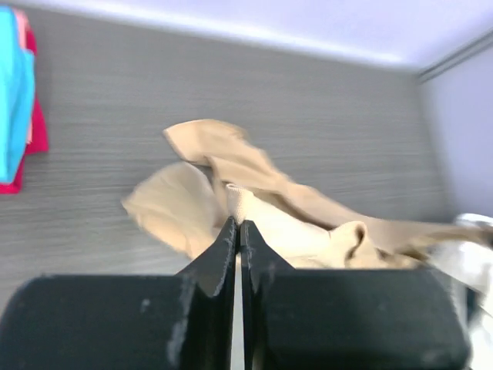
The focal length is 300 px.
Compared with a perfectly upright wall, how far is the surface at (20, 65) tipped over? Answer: 29°
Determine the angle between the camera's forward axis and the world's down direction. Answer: 27°
